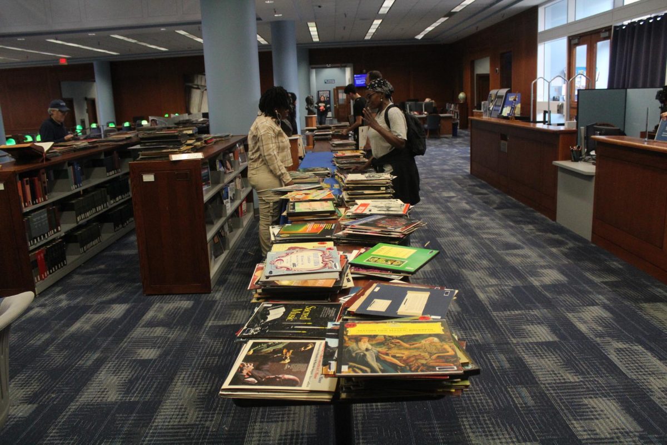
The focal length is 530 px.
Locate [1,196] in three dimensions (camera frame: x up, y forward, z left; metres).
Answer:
(0.21, 4.19, 2.60)

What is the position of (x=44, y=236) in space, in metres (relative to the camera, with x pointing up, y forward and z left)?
(-0.12, 4.73, 2.56)

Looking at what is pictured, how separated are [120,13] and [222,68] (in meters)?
6.60

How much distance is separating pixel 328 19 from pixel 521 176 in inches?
343

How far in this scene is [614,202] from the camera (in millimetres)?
4930

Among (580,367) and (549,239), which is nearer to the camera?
(580,367)

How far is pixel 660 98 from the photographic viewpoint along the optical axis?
5082 millimetres

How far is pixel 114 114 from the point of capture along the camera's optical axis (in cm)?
2230

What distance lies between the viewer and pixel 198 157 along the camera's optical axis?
414cm

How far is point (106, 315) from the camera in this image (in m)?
4.02

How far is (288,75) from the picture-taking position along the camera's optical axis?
1343 cm

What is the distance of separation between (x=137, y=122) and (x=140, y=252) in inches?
331

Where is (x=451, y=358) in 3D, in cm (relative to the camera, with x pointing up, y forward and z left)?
(-34, 134, -30)

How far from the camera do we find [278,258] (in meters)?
2.07

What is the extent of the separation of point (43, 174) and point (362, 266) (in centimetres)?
381

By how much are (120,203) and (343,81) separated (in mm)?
20903

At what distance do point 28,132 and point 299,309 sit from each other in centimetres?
2420

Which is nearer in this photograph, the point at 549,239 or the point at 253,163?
the point at 253,163

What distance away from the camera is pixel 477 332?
11.4 feet

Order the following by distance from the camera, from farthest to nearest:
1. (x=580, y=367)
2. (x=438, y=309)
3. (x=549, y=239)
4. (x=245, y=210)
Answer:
(x=245, y=210), (x=549, y=239), (x=580, y=367), (x=438, y=309)

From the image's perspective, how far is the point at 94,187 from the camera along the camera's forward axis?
6.27 m

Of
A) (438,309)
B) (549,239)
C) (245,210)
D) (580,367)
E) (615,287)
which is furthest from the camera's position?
(245,210)

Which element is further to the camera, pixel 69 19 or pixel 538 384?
pixel 69 19
